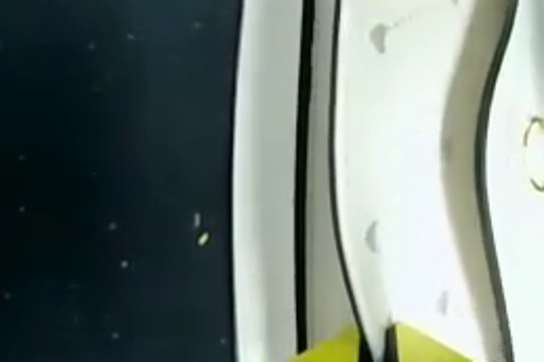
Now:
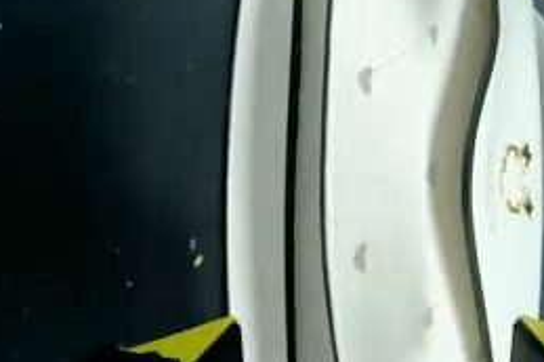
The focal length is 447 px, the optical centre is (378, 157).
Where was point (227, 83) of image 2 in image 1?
[238, 44]
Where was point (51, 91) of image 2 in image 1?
[44, 50]
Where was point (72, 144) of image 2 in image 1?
[65, 107]
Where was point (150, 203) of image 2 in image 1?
[149, 173]
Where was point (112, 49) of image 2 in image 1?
[112, 6]
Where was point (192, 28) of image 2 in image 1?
out of view
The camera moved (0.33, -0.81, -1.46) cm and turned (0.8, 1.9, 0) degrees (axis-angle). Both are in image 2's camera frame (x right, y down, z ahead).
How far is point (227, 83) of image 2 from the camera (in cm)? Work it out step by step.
Match in image 1: (238, 44)
Lens distortion: too large to triangulate
Estimated depth ≈ 14.9 cm
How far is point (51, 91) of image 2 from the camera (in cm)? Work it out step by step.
Match in image 1: (44, 50)
Lens distortion: too large to triangulate
Estimated depth ≈ 10.8 cm
